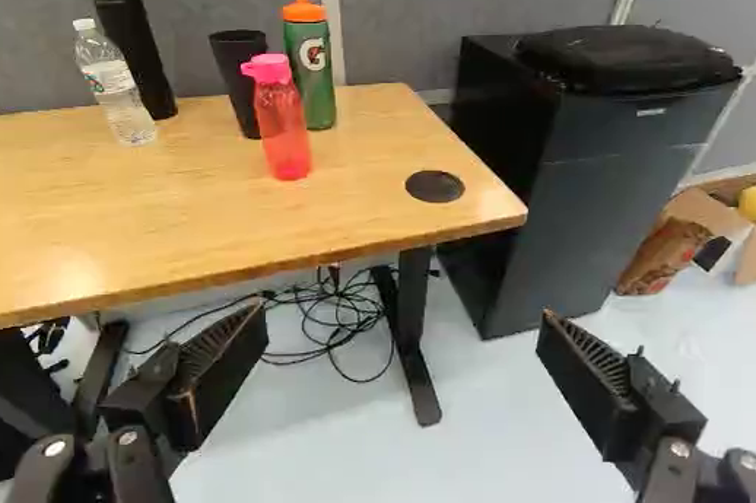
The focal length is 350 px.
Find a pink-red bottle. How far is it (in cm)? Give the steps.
Position in the image: (279, 112)
Endpoints: (259, 122), (302, 110)
Apparent span = sqrt((302 - 259)^2 + (122 - 110)^2) = 45 px
Actual span: about 6.6 cm
Depth = focal length * actual span / apparent span = 350 * 6.6 / 45 = 51.3 cm
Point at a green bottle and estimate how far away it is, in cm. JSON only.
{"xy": [305, 18], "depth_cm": 58.7}
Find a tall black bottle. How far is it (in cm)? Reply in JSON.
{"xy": [120, 10], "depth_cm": 59.7}
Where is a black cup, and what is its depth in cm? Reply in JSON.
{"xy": [234, 47], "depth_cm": 56.3}
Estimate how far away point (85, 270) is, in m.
0.406
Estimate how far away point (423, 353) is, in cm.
111.6
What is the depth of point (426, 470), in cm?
87.0
